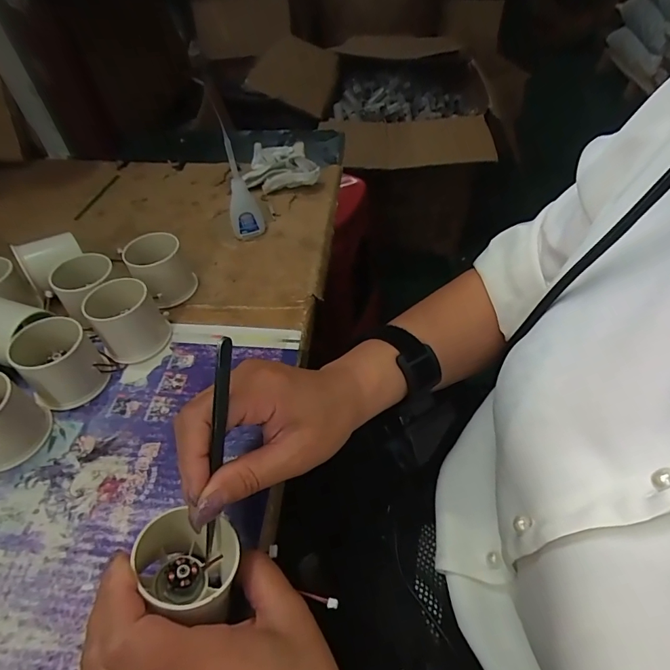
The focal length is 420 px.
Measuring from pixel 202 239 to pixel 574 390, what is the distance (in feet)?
1.32

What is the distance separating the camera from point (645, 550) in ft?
0.54

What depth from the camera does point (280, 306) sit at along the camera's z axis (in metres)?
0.39

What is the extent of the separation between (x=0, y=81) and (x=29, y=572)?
0.60 metres

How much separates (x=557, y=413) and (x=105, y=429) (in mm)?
303

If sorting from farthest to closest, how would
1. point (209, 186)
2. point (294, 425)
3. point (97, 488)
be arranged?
point (209, 186), point (97, 488), point (294, 425)

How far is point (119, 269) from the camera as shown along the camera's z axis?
35.8 cm

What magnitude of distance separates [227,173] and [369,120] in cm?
97.8

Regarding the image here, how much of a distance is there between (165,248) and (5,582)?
27.2 cm

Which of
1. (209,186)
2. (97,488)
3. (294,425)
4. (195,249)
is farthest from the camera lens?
(209,186)

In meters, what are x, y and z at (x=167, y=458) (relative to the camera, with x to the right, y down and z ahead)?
(-0.119, 0.088, 0.296)

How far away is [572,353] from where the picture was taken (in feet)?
0.69

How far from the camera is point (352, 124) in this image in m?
1.31

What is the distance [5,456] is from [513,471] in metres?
0.33

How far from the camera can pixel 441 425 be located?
0.33 metres

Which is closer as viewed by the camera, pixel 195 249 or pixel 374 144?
pixel 195 249

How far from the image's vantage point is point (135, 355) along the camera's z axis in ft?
1.16

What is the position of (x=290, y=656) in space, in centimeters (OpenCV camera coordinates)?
(-2.0, 14.5, 19.1)

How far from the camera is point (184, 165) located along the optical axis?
0.57 meters

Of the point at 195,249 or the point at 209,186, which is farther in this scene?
the point at 209,186

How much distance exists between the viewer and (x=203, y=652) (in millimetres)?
174

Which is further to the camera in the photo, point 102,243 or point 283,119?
point 283,119

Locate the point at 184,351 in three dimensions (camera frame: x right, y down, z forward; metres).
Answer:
(-0.131, 0.014, 0.359)
